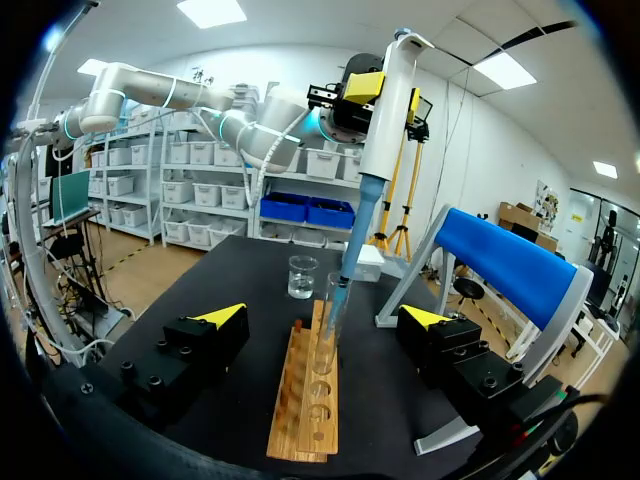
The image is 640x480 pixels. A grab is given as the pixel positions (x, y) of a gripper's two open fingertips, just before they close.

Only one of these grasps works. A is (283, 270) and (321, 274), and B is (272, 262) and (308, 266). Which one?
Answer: A

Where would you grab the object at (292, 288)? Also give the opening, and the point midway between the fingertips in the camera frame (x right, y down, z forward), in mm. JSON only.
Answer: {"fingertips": [[283, 270], [321, 275]], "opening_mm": 87, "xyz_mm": [-49, 87, 473]}

